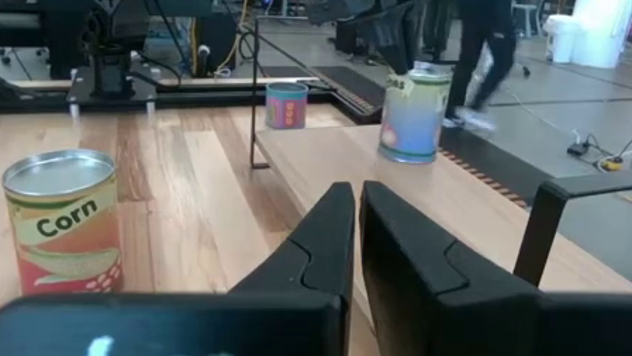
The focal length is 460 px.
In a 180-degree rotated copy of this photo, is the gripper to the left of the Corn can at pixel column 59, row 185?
yes
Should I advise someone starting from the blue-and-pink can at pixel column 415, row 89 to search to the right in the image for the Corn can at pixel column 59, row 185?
no
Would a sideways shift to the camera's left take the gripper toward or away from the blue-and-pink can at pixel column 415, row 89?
away from
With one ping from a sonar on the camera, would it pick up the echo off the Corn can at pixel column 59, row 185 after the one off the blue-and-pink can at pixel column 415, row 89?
no
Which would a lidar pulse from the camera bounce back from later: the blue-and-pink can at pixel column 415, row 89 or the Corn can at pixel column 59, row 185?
the blue-and-pink can
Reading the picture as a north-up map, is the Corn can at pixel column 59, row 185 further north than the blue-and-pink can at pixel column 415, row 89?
no
